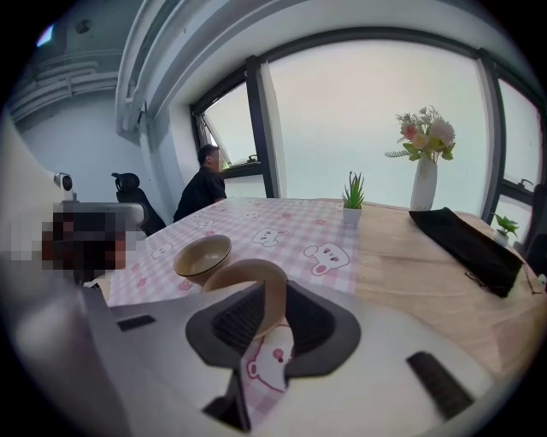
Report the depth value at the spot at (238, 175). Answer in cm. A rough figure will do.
I'd estimate 118 centimeters.

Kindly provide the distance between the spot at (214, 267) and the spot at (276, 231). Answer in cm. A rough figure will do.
Roughly 20 centimeters.

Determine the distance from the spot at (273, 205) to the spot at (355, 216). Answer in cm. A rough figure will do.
They're about 33 centimeters apart.

